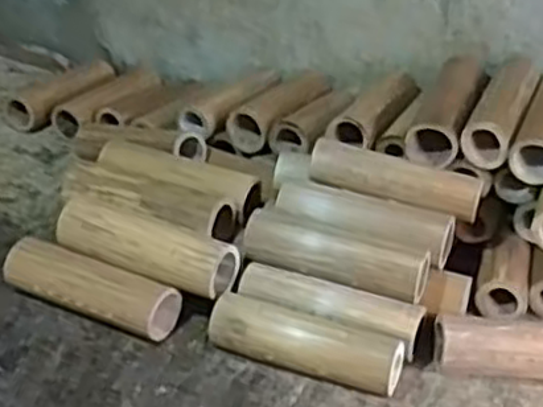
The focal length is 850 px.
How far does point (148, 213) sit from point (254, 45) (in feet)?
1.415

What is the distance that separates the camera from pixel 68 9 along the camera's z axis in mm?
1368

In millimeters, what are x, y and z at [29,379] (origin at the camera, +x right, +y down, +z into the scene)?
(-220, 161, 799)

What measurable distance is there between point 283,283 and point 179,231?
4.42 inches

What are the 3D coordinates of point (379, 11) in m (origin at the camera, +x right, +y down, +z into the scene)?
(0.141, -0.250, 1.102)

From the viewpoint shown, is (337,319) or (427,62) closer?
(337,319)

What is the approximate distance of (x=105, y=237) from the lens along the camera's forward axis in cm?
85.0

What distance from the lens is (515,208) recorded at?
926mm

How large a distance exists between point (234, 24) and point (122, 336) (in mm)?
551

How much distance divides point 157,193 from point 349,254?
21.5 cm

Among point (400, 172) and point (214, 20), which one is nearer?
point (400, 172)

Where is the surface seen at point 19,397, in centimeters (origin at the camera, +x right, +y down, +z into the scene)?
(-22.5, 17.3, 78.2)

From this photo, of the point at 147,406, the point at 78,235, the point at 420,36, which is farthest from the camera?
the point at 420,36

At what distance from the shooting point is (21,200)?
1062mm

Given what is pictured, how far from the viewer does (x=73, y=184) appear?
919mm

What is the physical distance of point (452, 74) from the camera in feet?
3.295

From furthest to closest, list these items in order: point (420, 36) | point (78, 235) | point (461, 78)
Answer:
point (420, 36), point (461, 78), point (78, 235)

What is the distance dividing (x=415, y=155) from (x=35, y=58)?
78.3cm

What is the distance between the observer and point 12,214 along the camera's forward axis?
1038 millimetres

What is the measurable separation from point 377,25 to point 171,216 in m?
0.412

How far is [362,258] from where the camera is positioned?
0.815 metres

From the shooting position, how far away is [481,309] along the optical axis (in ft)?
2.875

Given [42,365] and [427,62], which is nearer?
[42,365]
